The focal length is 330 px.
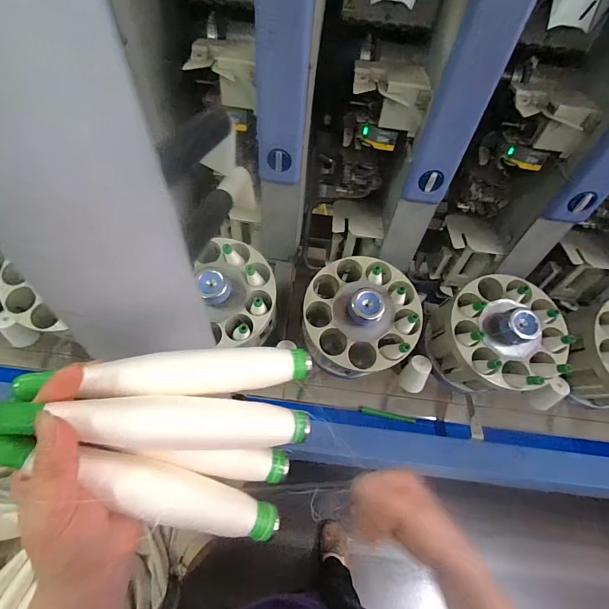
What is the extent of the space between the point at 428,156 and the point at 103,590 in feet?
2.356

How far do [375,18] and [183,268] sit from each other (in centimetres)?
61.3

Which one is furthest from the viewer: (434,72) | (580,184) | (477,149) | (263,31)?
(477,149)

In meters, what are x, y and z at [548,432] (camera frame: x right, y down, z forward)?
(1.084, 0.566, 1.462)

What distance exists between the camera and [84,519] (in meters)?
0.198

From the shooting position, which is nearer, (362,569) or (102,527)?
(102,527)

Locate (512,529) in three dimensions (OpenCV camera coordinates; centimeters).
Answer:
(81.8, 88.3, 129.6)

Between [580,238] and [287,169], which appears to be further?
[580,238]

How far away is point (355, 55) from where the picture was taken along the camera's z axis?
0.664 m

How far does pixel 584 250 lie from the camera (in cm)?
93.1

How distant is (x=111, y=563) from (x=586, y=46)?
0.949 metres

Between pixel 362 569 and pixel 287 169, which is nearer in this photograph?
pixel 287 169

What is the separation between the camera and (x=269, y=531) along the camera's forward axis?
25.2 centimetres

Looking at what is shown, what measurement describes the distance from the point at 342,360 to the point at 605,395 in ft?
2.234

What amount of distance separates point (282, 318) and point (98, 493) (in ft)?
2.491

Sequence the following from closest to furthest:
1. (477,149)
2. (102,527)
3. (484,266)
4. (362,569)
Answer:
(102,527)
(477,149)
(484,266)
(362,569)

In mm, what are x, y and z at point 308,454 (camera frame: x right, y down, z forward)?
(14, 477, 1050)

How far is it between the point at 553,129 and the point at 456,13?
291 mm

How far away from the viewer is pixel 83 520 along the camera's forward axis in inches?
7.77

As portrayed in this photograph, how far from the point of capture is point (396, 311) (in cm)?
71.4

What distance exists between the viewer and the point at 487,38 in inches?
18.30

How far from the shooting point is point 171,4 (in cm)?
60.2

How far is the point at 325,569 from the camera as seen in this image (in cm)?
103.1
